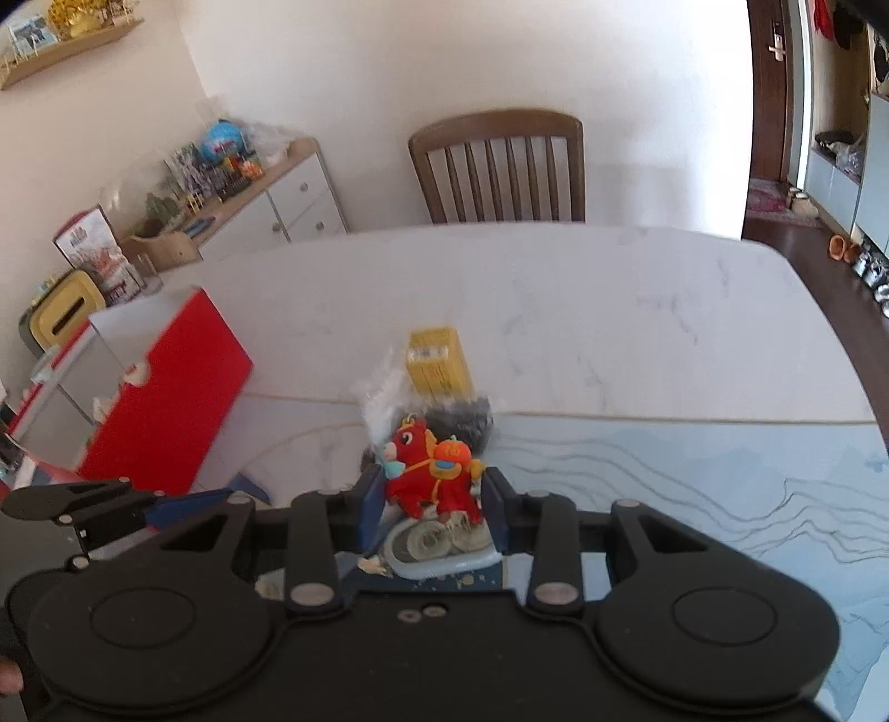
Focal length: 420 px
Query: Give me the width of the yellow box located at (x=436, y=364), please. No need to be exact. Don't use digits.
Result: thirty-seven millimetres
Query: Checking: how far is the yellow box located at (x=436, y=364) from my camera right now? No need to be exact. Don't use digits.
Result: two hundred fifty-five millimetres
